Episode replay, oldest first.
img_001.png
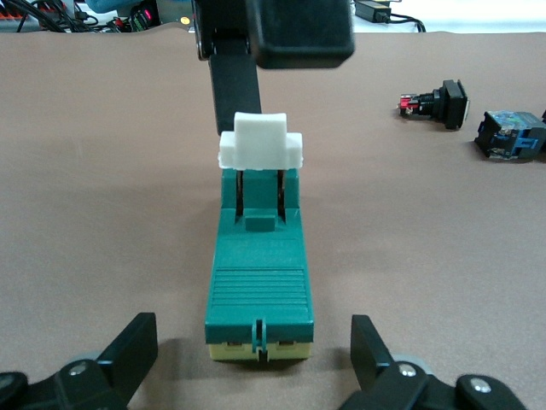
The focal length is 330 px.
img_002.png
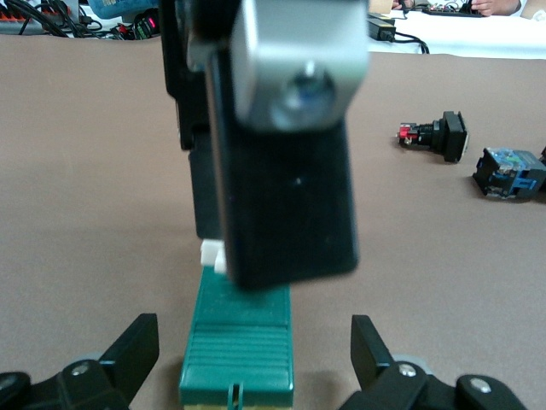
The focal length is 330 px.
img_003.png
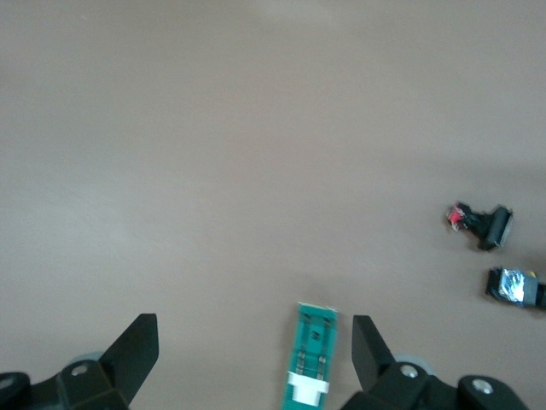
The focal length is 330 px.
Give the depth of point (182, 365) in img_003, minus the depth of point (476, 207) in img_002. 0.130 m
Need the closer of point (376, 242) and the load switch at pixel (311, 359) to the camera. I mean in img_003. the load switch at pixel (311, 359)
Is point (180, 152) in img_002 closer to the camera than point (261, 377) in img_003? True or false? true
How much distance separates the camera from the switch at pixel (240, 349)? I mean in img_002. 0.131 m
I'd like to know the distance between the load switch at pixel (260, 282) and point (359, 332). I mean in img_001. 0.045 m
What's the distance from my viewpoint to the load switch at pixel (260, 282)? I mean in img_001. 0.141 m
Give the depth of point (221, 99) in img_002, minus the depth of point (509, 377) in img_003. -0.310 m
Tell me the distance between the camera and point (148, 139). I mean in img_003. 0.475 m
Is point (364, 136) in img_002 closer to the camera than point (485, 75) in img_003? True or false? true
